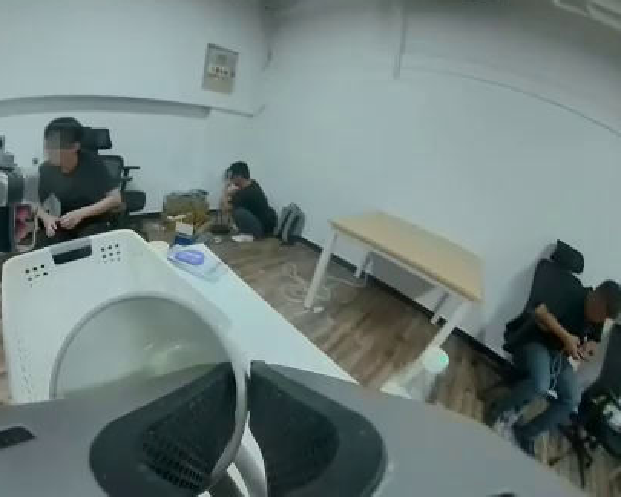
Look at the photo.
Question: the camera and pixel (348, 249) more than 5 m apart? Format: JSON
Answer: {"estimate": false}

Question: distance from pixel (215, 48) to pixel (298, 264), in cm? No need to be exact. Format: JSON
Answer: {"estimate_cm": 273}

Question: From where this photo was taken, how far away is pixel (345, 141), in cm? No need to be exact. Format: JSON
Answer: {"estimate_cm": 241}

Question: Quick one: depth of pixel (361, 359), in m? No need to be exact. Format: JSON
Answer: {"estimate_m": 1.57}

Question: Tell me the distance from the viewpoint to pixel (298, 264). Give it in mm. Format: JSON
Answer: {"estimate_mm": 2491}

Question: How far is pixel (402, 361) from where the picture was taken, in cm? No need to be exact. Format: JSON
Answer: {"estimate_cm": 167}

